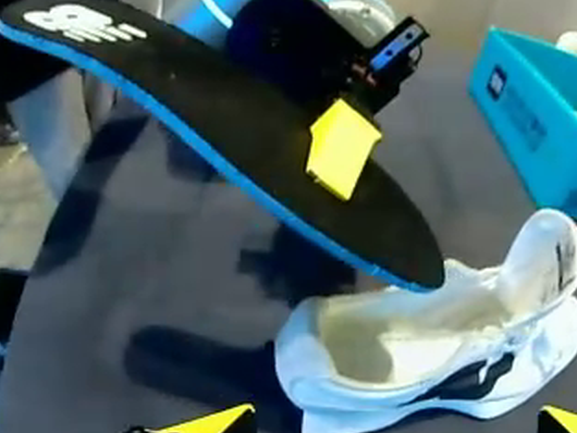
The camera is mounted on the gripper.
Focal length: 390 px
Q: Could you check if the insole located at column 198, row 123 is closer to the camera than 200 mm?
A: Yes.
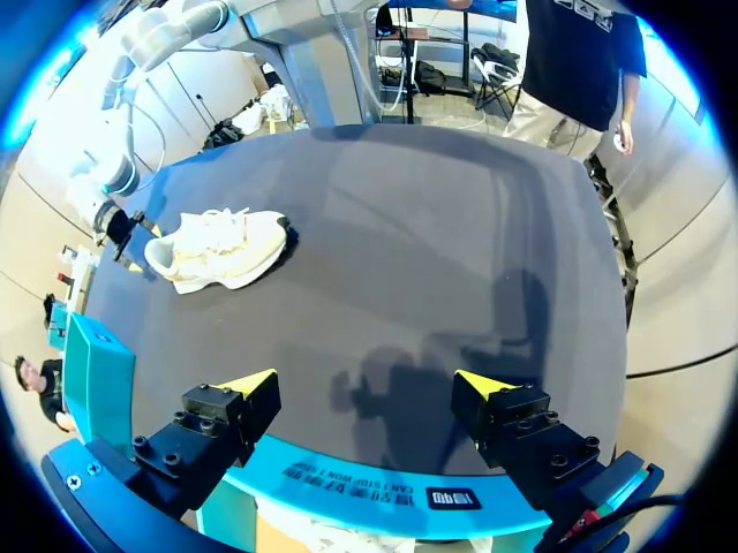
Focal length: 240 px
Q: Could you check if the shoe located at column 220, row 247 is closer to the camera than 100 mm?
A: No.
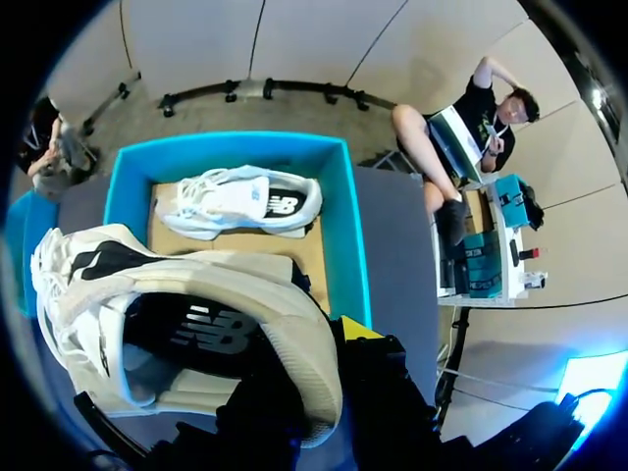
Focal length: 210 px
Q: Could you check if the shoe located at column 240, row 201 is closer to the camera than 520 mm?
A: Yes.
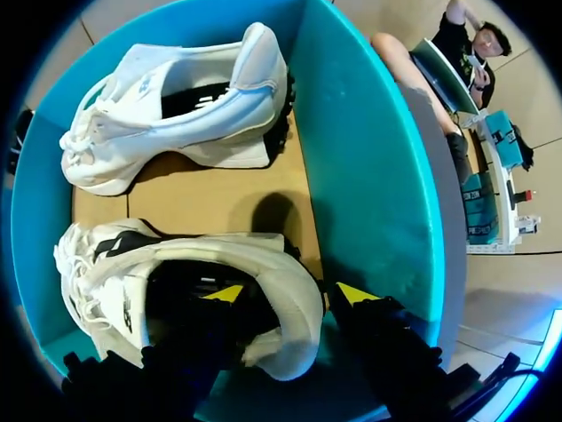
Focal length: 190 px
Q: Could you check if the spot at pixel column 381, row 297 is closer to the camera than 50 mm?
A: No.
